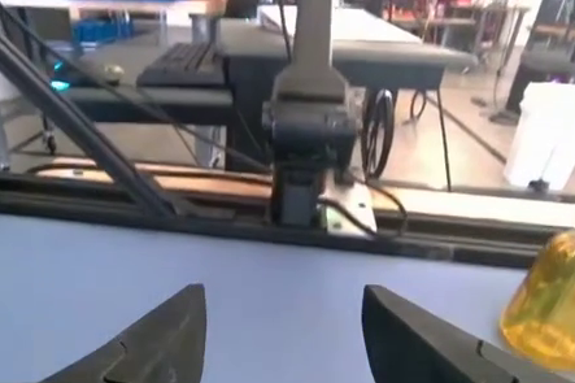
Query: Tell me how far into the scene the vase sits, measured from the camera. In centimeters, please.
Result: ~29.0 cm.
Query: To center the vase on the gripper's axis, what sideways and vertical motion is required? In centimeters, please.
Result: Right by 21.0 cm; down by 10.1 cm.
